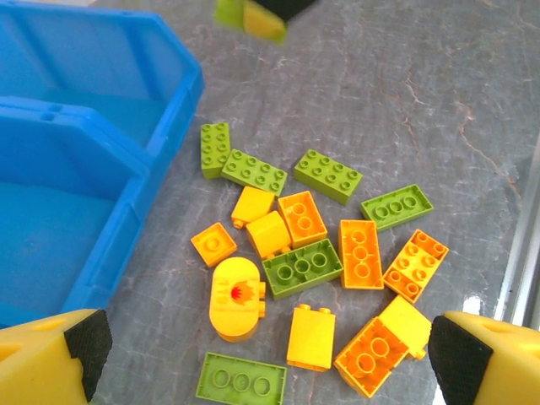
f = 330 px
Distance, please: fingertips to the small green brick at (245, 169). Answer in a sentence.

The straight-line distance between the gripper tips and the small green brick at (245, 169) is 10.1 inches.

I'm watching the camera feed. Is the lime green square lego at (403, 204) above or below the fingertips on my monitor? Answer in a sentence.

In the camera image, the lime green square lego at (403, 204) is above the fingertips.

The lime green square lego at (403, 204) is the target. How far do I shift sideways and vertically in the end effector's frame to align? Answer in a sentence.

The alignment correction needed for the lime green square lego at (403, 204) in gripper coordinates is 5.2 inches right and 2.9 inches down.

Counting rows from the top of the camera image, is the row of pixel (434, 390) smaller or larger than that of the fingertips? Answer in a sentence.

The row number is larger for pixel (434, 390).

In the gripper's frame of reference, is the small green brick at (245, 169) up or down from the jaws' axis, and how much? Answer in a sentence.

The up/down offset of the small green brick at (245, 169) from the tool axis, in the end effector's frame, is 1.7 inches down.

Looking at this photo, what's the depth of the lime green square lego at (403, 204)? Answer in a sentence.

The depth of the lime green square lego at (403, 204) is 13.0 inches.

